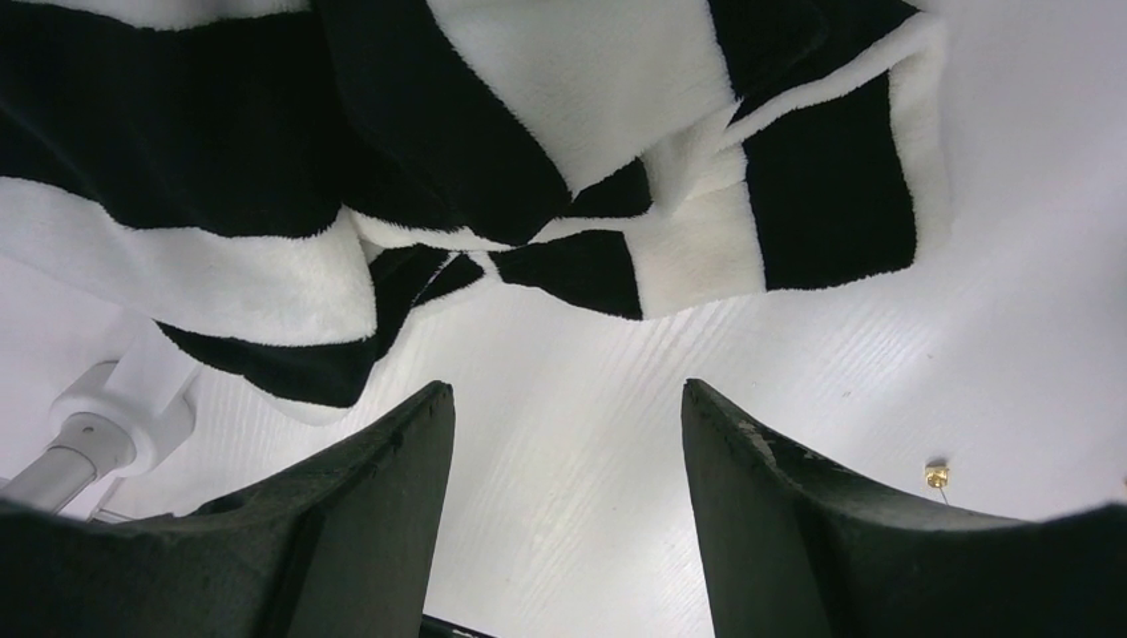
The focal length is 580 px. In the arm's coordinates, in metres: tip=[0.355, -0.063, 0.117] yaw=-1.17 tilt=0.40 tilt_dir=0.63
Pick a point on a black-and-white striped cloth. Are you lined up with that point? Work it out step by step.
Black-and-white striped cloth: pixel (291, 165)
Going straight down, the gripper lands at: (587, 264)
Gap right in the picture ~ -0.073 m
Gap up in the picture ~ 0.053 m
Picture right, in the arm's axes = (cos(yaw), sin(yaw)) = (cos(-1.17), sin(-1.17)) = (0.390, -0.921)
Picture up, in the arm's axes = (-sin(yaw), cos(yaw)) = (0.921, 0.390)
Move = gap right * picture right + gap up * picture up = -0.073 * (0.390, -0.921) + 0.053 * (0.921, 0.390) = (0.020, 0.088) m
Target = tip + move = (0.355, -0.063) + (0.020, 0.088) = (0.375, 0.025) m
Length of the move = sqrt(0.020**2 + 0.088**2) = 0.090 m
Lined up (within 0.02 m)? 0.090 >= 0.02, so no
